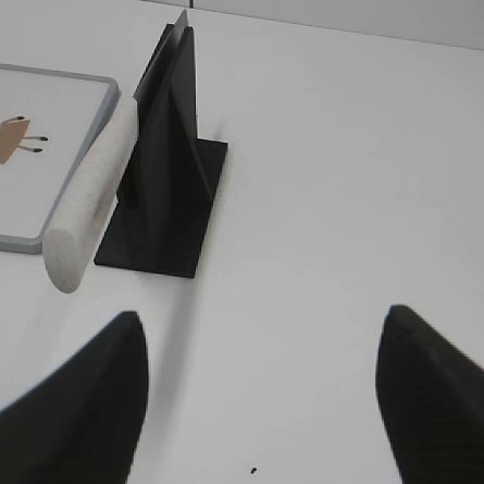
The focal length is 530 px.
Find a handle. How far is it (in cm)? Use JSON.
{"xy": [82, 211], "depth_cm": 25.3}
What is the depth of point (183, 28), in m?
0.403
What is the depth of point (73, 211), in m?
0.251
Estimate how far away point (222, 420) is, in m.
0.345
